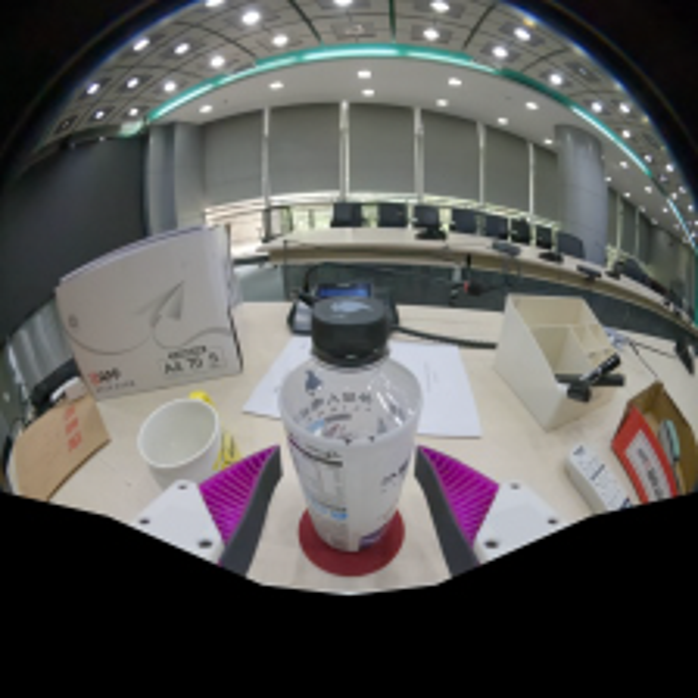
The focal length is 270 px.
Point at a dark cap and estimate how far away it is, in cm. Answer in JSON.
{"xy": [350, 331], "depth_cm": 9.8}
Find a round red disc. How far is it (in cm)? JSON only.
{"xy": [341, 562], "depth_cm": 16.5}
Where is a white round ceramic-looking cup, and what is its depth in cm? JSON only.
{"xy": [179, 440], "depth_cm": 21.4}
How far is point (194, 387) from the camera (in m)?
0.362
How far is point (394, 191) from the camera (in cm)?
425.8
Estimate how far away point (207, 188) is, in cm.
386.7
